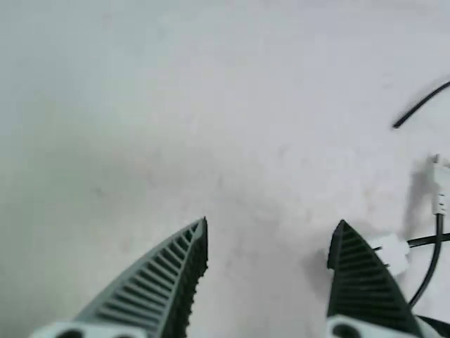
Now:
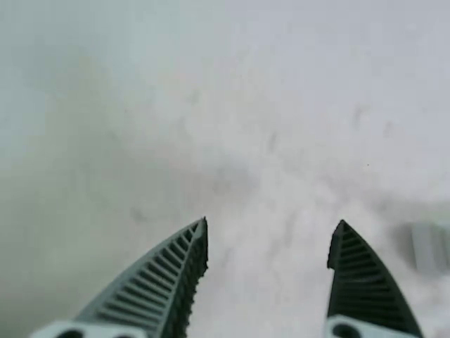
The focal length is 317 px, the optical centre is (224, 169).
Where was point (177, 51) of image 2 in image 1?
[135, 126]
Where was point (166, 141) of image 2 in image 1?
[134, 197]
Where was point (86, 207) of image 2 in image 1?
[79, 255]
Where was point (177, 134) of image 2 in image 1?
[142, 190]
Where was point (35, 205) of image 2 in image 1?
[40, 260]
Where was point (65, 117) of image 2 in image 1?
[55, 189]
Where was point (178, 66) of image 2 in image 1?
[136, 138]
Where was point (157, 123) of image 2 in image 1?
[125, 184]
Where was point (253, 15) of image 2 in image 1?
[188, 92]
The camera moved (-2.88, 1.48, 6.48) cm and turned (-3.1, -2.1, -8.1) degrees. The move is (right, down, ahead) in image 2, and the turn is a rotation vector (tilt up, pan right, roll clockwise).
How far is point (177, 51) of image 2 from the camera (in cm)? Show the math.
Match in image 1: (135, 126)
Lens distortion: small
Corrected for the turn = (135, 126) rotated by (3.1, 2.1, 8.1) degrees = (155, 98)
Disparity in y = 98 - 51 = 47 px
Pixels from centre = 98 - 169 = -71 px
Depth = (focal length · move down - pixels from centre · move ahead) / disparity = (317 · 1.48 - (-71) · 6.48) / 47 = (469.16 - (-460.08)) / 47 = 929.24 / 47 = 19.8 cm
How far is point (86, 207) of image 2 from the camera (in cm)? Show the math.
Match in image 1: (79, 255)
Lens distortion: small
Corrected for the turn = (79, 255) rotated by (3.1, 2.1, 8.1) degrees = (85, 216)
Disparity in y = 216 - 207 = 9 px, too small to triangulate
Estimated depth ≈ 17.9 cm
